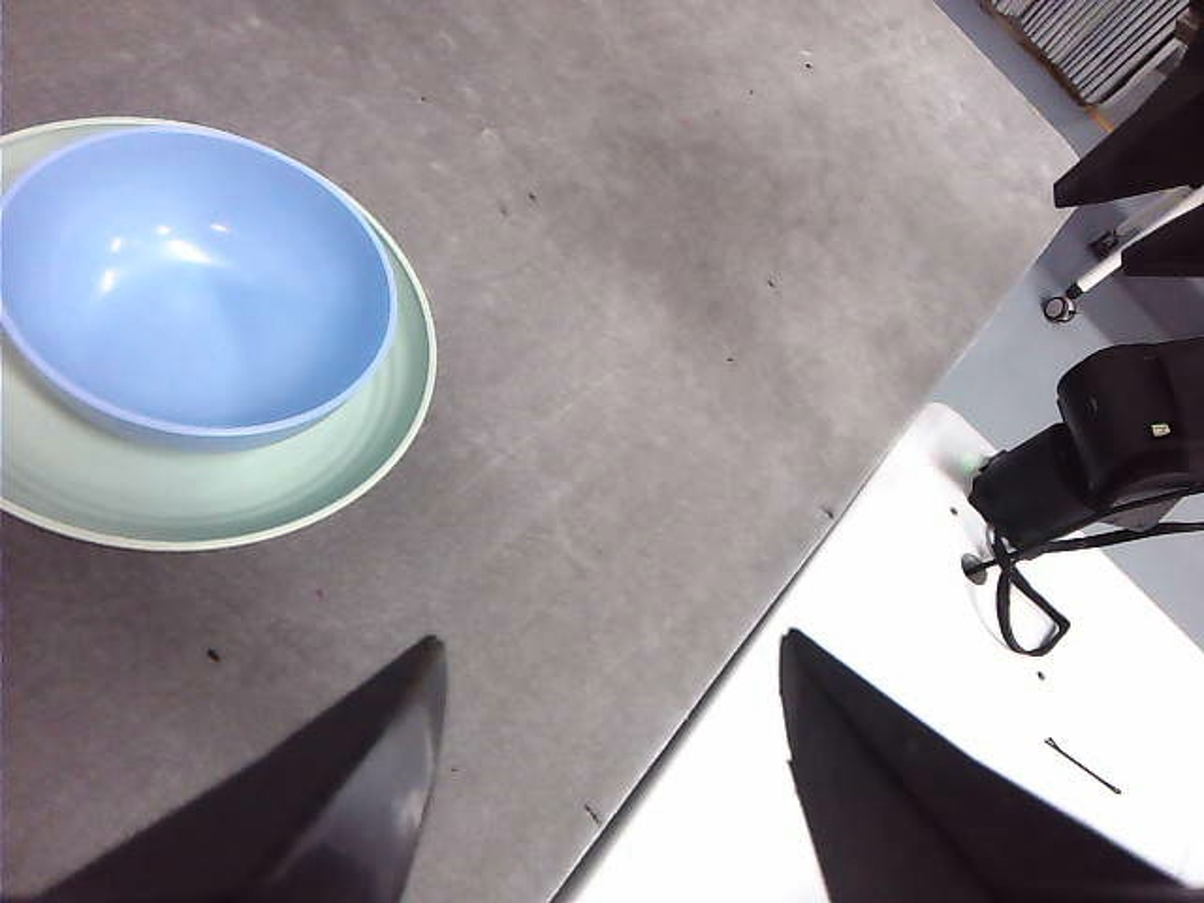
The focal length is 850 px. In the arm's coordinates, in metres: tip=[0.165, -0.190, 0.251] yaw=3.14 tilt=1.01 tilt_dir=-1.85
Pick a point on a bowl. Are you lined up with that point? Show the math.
Bowl: pixel (187, 285)
Where the gripper would land if it went straight down: (363, 878)
Error right in the picture ≈ -0.110 m
Error up in the picture ≈ 0.213 m
Picture right, in the arm's axes = (cos(yaw), sin(yaw)) = (cos(3.14), sin(3.14)) = (-1.000, 0.002)
Picture up, in the arm's axes = (-sin(yaw), cos(yaw)) = (-0.002, -1.000)
Move = error right × picture right + error up × picture up = -0.110 × (-1.000, 0.002) + 0.213 × (-0.002, -1.000) = (0.110, -0.213) m
Goal = tip + move = (0.165, -0.190) + (0.110, -0.213) = (0.275, -0.403) m
Length of the move = √(0.110² + (-0.213)²) = 0.240 m
Lined up (within 0.02 m)? 0.240 ≥ 0.02, so no
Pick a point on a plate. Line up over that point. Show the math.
Plate: pixel (285, 482)
Where the gripper would land if it went straight down: (363, 878)
Error right in the picture ≈ -0.056 m
Error up in the picture ≈ 0.135 m
Picture right, in the arm's axes = (cos(yaw), sin(yaw)) = (cos(3.14), sin(3.14)) = (-1.000, 0.002)
Picture up, in the arm's axes = (-sin(yaw), cos(yaw)) = (-0.002, -1.000)
Move = error right × picture right + error up × picture up = -0.056 × (-1.000, 0.002) + 0.135 × (-0.002, -1.000) = (0.056, -0.135) m
Goal = tip + move = (0.165, -0.190) + (0.056, -0.135) = (0.221, -0.325) m
Length of the move = √(0.056² + (-0.135)²) = 0.146 m
Lined up before the move (within 0.02 m)? 0.146 ≥ 0.02, so no
